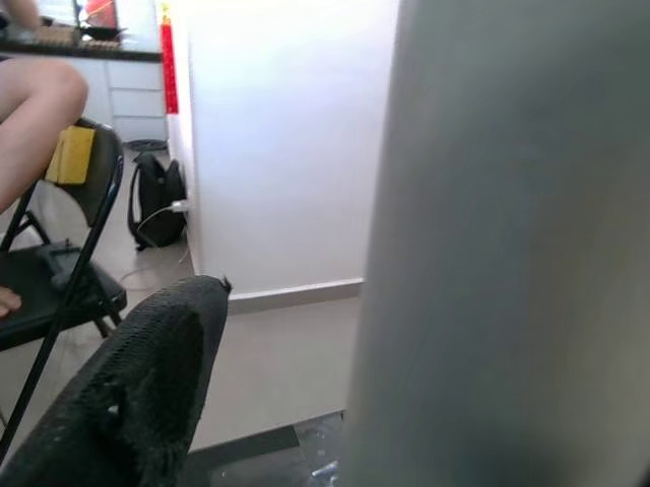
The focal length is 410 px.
Taking depth into account, pixel (111, 207) and pixel (65, 274) are 18 cm apart.
The picture puts pixel (519, 60) at a depth of 8 cm.
The distance separating pixel (618, 80) and pixel (592, 189) is roughly 2 cm.
The camera is separated from pixel (592, 189) by 8 cm.
Measured from the camera, pixel (642, 75) is 7 cm away.
Pixel (82, 106) lies at roughly 84 cm from the camera.
Of pixel (618, 80) and pixel (111, 207), the shallower in depth is pixel (618, 80).
